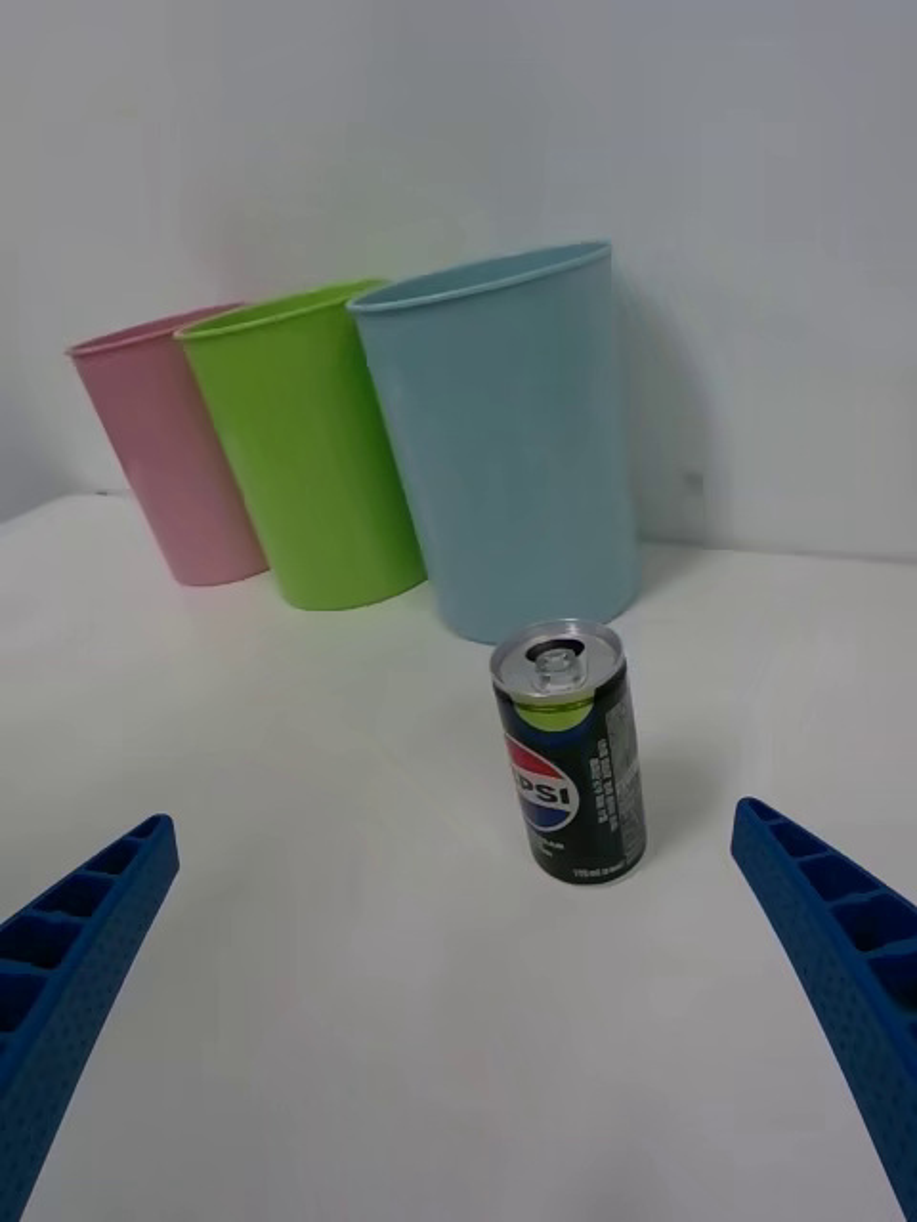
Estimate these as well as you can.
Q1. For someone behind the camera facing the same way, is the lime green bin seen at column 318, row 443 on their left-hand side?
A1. Yes.

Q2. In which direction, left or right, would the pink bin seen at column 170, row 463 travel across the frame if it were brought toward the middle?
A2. Right.

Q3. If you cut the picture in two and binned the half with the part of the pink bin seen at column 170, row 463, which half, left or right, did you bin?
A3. Left.

